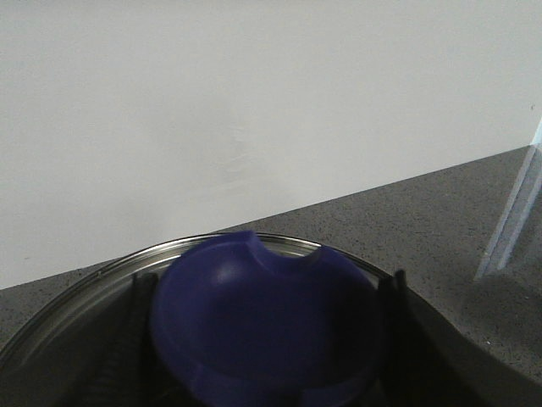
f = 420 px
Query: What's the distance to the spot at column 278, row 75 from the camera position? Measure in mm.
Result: 382
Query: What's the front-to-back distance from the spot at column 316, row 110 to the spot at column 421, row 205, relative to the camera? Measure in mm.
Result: 78
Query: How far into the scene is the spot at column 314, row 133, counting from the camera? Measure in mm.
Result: 436
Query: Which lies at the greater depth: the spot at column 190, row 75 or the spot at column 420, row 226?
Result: spot at column 420, row 226
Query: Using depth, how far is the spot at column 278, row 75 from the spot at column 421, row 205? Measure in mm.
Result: 243
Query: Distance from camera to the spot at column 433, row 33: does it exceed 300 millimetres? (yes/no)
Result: Yes.
